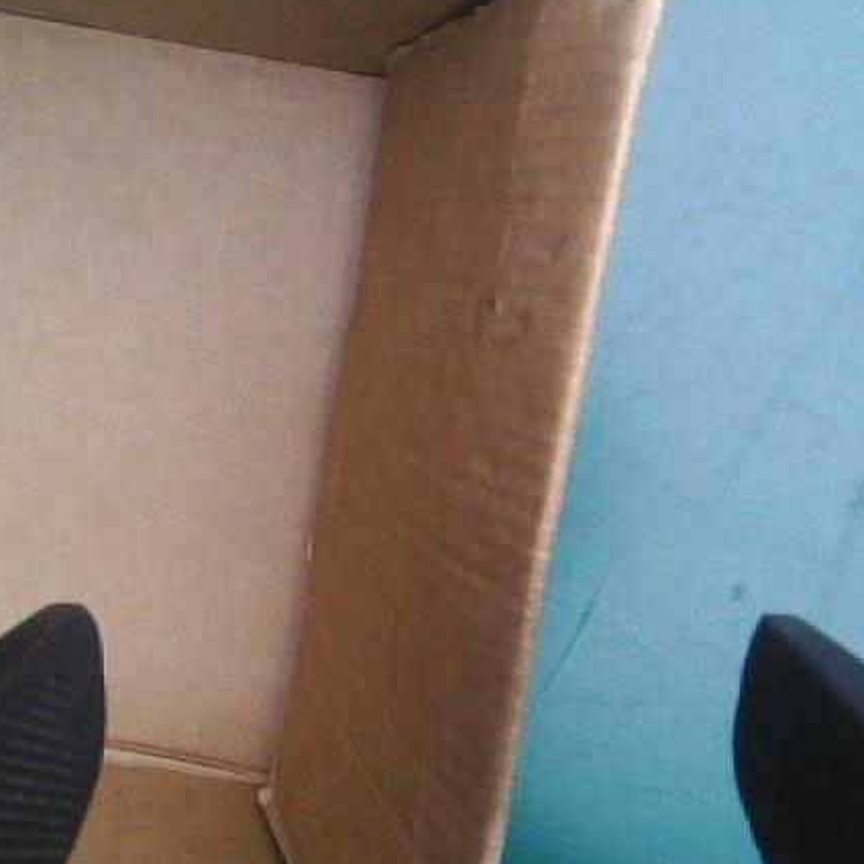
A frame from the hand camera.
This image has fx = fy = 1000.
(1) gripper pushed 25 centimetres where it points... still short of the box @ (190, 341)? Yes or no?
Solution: no
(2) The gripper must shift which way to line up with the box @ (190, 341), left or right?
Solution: left
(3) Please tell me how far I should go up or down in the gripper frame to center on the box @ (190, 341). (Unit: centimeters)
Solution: 0.5 centimetres up
